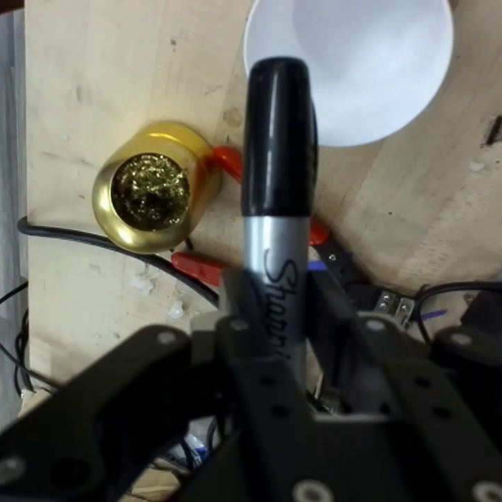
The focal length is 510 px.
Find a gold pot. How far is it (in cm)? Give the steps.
Pixel: (157, 185)
Opposite edges: (111, 240), (200, 136)
Size in pixels = sqrt((200 - 111)**2 + (240 - 136)**2) = 137 px
Real size ~ 8.4 cm
Distance = focal length * real size / size in pixels = 510 * 8.4 / 137 = 31.3 cm
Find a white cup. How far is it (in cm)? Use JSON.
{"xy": [374, 44], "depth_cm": 24.7}
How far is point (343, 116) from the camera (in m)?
0.218
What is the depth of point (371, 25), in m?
0.243
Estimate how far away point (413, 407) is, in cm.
9.1
